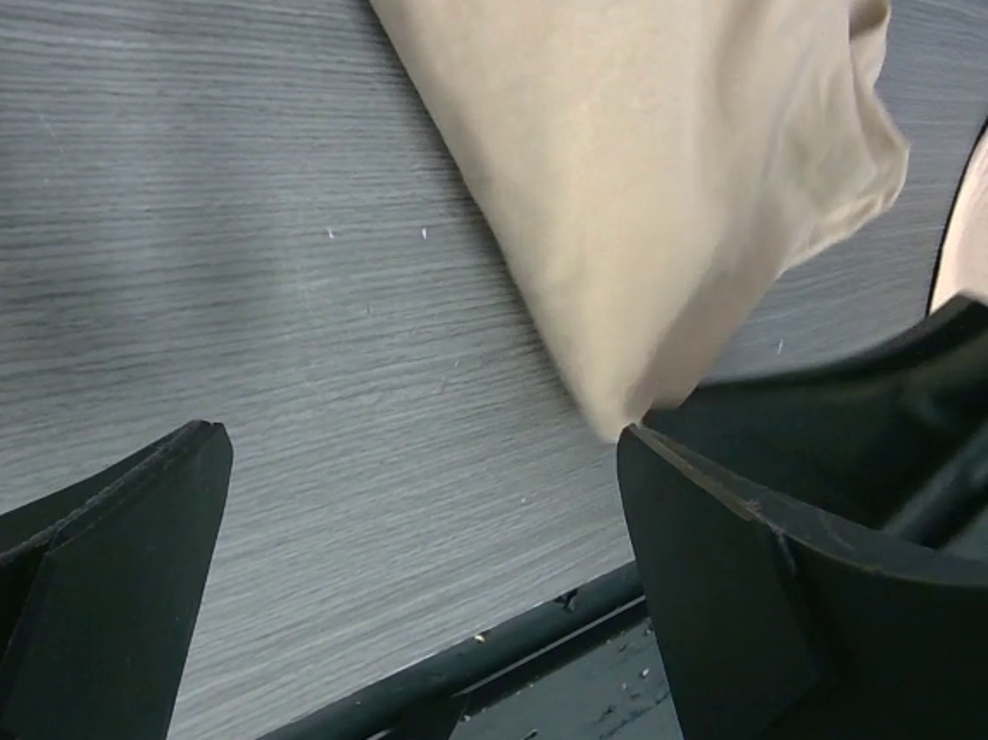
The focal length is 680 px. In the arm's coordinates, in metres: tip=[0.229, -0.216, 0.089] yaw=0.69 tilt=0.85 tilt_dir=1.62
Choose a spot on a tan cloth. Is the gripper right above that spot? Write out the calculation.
Tan cloth: pixel (661, 116)
Going straight down, the gripper lands at: (285, 368)
Error right in the image ≈ 0.138 m
Error up in the image ≈ 0.082 m
Image right, in the arm's axes = (cos(yaw), sin(yaw)) = (cos(0.69), sin(0.69)) = (0.771, 0.637)
Image up, in the arm's axes = (-sin(yaw), cos(yaw)) = (-0.637, 0.771)
Move = error right × image right + error up × image up = 0.138 × (0.771, 0.637) + 0.082 × (-0.637, 0.771) = (0.054, 0.151) m
Target = tip + move = (0.229, -0.216) + (0.054, 0.151) = (0.283, -0.065) m
Distance to move = √(0.054² + 0.151²) = 0.160 m
Lined up (within 0.02 m)? 0.160 ≥ 0.02, so no
